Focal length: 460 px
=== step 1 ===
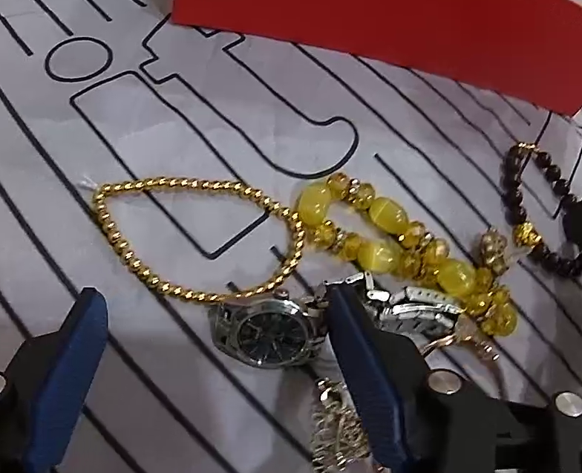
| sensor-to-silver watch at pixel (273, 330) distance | 12.1 centimetres |
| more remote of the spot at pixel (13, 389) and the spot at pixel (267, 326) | The spot at pixel (267, 326) |
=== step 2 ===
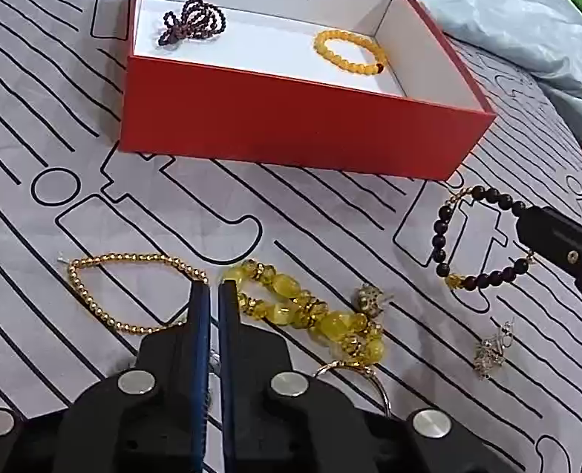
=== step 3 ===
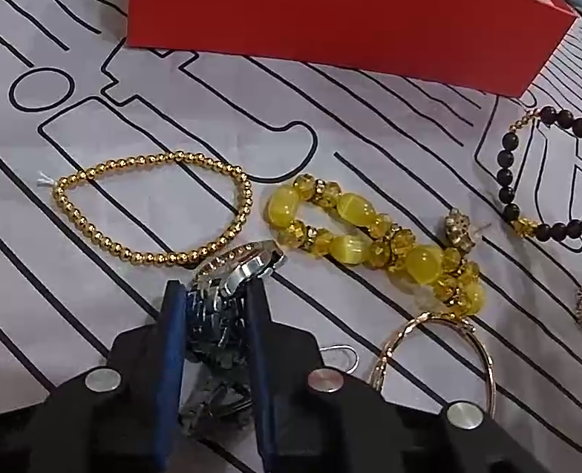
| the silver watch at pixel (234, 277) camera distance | 12.6 centimetres |
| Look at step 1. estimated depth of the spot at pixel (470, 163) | 18.1 centimetres |
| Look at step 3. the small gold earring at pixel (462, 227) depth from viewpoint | 17.5 centimetres |
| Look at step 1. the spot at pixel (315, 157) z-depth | 16.0 centimetres |
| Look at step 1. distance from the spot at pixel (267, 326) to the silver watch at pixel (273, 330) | 0.2 centimetres |
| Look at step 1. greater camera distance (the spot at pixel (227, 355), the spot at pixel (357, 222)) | The spot at pixel (357, 222) |
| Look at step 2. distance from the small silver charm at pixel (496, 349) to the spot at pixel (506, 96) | 29.6 centimetres |
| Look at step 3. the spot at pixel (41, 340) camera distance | 11.3 centimetres |
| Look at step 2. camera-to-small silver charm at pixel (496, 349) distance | 25.5 centimetres |
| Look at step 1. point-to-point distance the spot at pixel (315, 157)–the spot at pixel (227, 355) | 7.5 centimetres |
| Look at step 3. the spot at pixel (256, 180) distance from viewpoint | 16.1 centimetres |
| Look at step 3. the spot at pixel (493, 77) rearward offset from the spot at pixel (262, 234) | 7.3 centimetres |
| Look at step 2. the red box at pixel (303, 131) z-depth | 24.7 centimetres |
